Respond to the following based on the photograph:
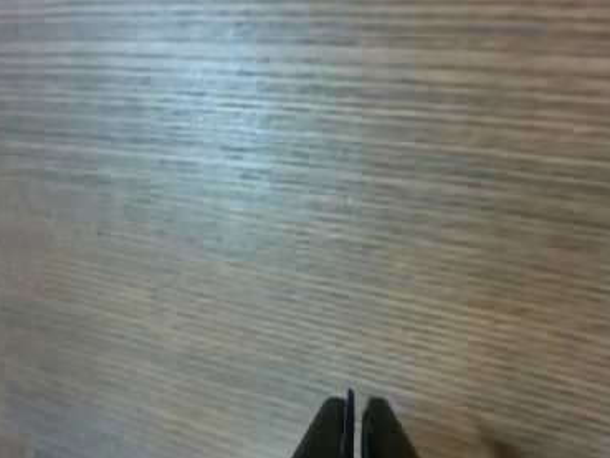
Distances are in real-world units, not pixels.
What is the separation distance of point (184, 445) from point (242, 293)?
49mm

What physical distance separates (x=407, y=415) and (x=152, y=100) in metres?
0.10

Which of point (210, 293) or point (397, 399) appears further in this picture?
point (210, 293)

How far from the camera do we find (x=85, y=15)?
0.15m

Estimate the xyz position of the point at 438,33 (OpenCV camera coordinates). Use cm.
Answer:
(2.9, -4.2, 11.3)

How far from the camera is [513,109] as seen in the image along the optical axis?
0.354 ft

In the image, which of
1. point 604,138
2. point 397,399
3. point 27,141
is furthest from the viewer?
point 27,141

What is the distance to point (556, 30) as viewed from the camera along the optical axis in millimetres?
103

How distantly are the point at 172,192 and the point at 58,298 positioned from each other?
0.179 feet

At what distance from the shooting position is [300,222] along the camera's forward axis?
132 mm

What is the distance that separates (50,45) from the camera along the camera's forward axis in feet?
0.53

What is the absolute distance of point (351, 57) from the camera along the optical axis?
122 millimetres

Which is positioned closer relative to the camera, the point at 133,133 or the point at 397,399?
the point at 397,399

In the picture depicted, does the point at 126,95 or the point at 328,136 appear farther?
the point at 126,95

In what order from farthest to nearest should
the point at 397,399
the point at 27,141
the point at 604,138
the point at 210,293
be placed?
the point at 27,141 → the point at 210,293 → the point at 397,399 → the point at 604,138

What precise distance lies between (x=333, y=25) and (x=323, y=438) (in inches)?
3.56

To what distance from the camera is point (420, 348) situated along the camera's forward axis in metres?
0.12

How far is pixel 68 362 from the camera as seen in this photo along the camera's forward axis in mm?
170

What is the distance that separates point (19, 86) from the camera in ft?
0.55

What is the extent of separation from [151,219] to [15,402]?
0.08 meters

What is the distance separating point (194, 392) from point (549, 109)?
0.12 metres

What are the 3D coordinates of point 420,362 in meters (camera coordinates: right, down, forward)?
(0.027, 0.031, 0.121)

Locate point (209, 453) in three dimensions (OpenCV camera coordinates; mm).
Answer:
(-26, 62, 150)
